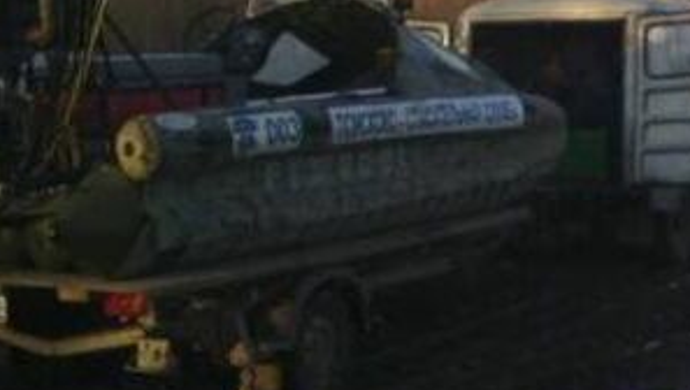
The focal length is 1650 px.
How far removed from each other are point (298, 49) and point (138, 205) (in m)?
3.46

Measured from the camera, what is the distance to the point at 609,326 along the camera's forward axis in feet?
35.4

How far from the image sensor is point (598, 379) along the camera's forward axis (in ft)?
30.1

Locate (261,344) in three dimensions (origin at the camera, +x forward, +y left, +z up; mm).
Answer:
(8127, 406, -731)

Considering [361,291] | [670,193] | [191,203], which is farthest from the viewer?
[670,193]

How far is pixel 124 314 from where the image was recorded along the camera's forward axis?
7.62 metres

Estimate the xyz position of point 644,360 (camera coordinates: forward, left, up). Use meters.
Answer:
(9.67, -1.77, -0.98)

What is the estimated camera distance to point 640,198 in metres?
13.3

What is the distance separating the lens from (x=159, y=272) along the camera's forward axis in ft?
24.8

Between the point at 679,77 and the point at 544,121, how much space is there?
9.26ft

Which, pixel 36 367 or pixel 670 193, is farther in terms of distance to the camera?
pixel 670 193

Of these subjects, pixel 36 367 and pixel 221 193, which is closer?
pixel 221 193

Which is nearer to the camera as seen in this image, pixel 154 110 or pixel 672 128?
pixel 154 110

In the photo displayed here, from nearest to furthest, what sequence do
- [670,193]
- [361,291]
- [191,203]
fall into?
[191,203], [361,291], [670,193]

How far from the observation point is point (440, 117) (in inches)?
368

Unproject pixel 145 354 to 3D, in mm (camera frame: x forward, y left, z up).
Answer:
(7676, 914, -729)

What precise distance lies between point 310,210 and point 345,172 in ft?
1.19

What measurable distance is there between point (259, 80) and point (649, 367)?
9.98 feet

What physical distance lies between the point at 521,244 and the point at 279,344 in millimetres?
6253

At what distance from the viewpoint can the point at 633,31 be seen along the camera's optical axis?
13.4 m

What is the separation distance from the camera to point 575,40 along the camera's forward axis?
14.5 metres

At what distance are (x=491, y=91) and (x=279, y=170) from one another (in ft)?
9.52

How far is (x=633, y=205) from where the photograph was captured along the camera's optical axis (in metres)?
13.4
